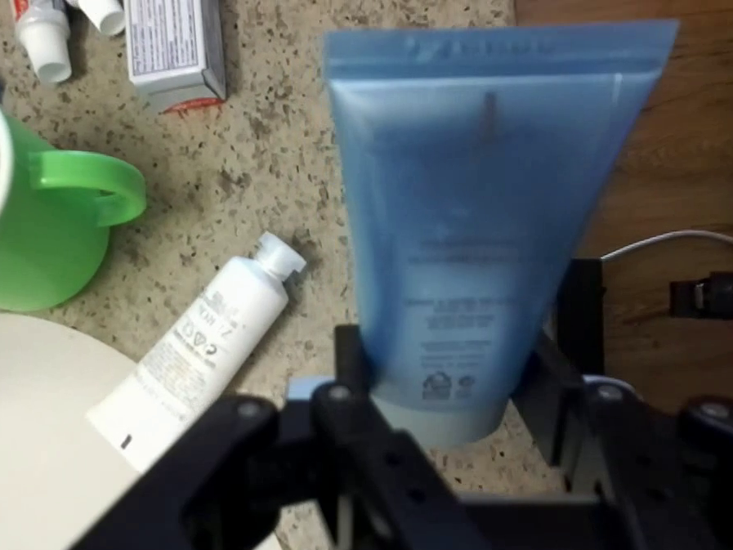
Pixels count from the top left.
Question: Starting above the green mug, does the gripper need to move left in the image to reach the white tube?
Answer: No

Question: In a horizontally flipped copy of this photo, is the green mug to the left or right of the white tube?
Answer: Right

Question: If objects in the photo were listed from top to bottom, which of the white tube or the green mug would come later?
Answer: The white tube

